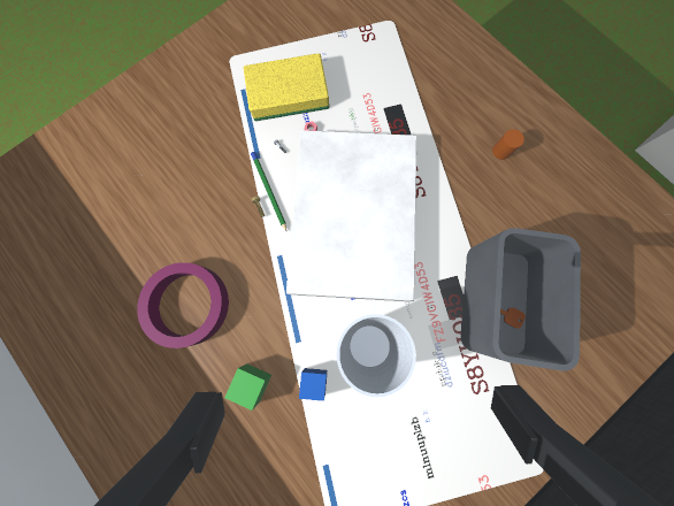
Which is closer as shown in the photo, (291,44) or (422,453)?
(422,453)

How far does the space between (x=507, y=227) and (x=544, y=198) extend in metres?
0.065

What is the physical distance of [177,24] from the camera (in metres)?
1.210

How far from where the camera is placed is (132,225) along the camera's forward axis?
42.5 cm

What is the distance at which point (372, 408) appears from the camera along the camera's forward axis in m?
0.372

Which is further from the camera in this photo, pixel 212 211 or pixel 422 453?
pixel 212 211

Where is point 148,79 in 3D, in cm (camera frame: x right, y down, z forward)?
(-27.6, -25.5, 46.6)

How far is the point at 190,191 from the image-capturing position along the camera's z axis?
0.432 m

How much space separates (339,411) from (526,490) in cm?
22.6

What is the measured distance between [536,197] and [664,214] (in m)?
0.164

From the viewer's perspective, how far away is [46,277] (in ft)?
1.360

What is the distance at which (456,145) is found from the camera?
0.434 metres

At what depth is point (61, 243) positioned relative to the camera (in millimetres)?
423

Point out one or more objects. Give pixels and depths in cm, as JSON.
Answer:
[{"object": "cube", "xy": [247, 386], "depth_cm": 35.1}, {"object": "cup", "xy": [376, 355], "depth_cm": 37.9}, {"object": "bolt", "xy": [257, 202], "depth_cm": 41.5}, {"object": "box", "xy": [354, 216], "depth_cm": 38.5}, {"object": "key", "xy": [513, 317], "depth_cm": 38.1}, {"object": "block", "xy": [313, 384], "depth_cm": 35.2}]

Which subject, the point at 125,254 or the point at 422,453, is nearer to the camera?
the point at 422,453

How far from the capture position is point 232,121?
45.0 cm

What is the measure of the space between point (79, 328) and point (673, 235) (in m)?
0.768

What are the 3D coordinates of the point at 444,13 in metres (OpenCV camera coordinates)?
(0.163, -0.362, 0.475)
